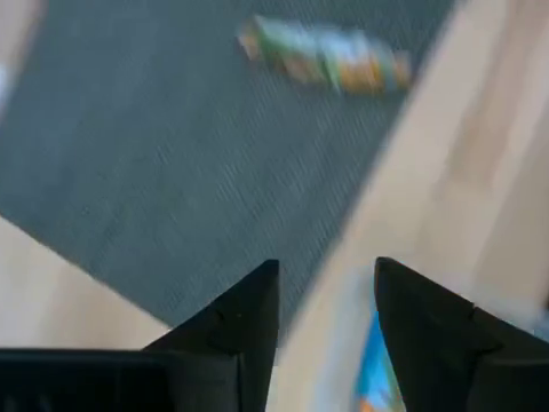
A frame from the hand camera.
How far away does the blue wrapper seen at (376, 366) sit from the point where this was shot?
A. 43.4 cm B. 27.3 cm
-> B
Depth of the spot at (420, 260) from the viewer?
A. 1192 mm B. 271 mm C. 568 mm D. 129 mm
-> B
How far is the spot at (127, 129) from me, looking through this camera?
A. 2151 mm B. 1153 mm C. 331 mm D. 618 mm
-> C
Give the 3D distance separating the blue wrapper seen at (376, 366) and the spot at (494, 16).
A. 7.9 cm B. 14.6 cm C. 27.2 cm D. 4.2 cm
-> C
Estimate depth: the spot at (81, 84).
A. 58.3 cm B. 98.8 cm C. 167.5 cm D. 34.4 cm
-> D
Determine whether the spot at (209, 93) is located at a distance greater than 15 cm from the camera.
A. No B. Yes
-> B
